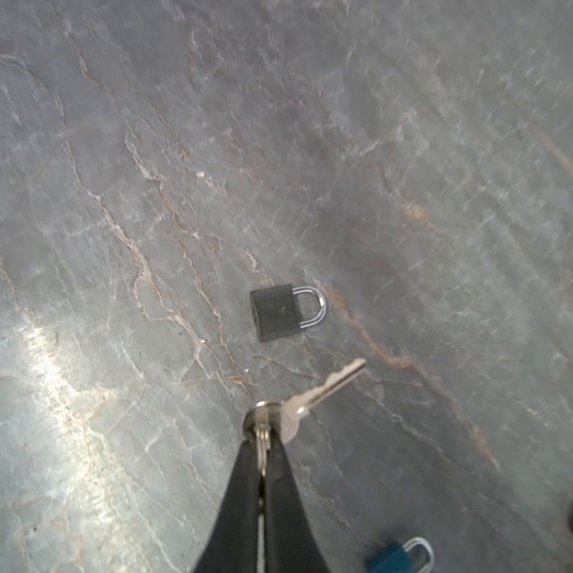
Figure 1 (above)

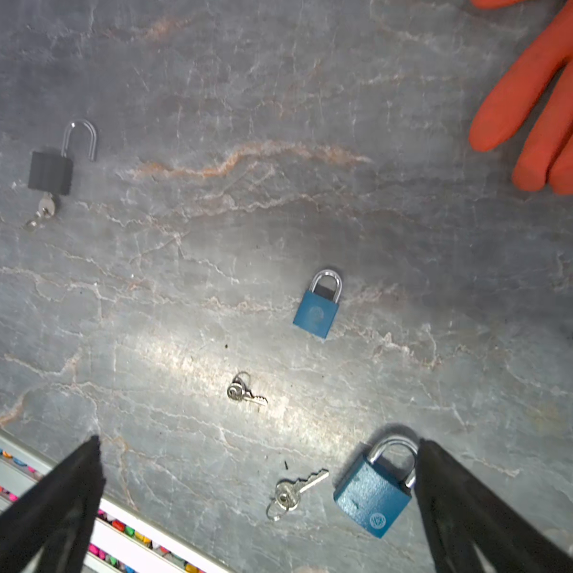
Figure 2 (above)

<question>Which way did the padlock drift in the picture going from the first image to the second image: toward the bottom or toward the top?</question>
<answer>Toward the bottom</answer>
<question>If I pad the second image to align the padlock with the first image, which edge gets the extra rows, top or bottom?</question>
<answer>Bottom</answer>
